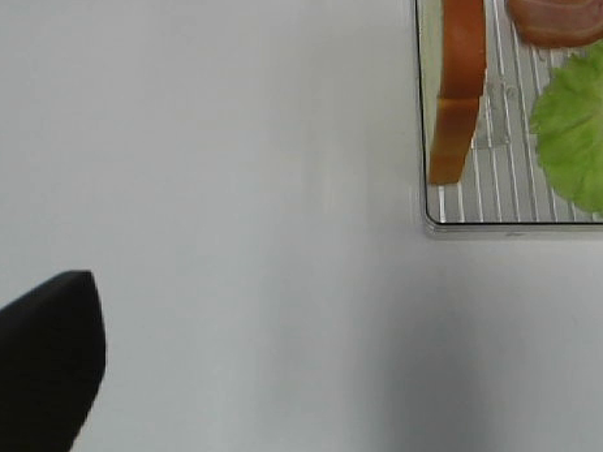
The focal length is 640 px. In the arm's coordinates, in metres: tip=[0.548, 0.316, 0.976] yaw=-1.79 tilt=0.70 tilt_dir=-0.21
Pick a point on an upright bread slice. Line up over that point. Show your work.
Upright bread slice: at (451, 42)
Where the gripper would land: (352, 349)
Offset right in the picture ≈ 0.041 m
Offset up in the picture ≈ 0.126 m
Picture right, in the arm's axes = (cos(yaw), sin(yaw)) = (cos(-1.79), sin(-1.79)) = (-0.217, -0.976)
Picture up, in the arm's axes = (-sin(yaw), cos(yaw)) = (0.976, -0.217)
Move = offset right · picture right + offset up · picture up = 0.041 · (-0.217, -0.976) + 0.126 · (0.976, -0.217) = (0.114, -0.067) m
New position = tip + move = (0.548, 0.316) + (0.114, -0.067) = (0.662, 0.249) m
Length of the move = √(0.114² + (-0.067)²) = 0.132 m
Lined up before moving (within 0.02 m)? 0.132 ≥ 0.02, so no
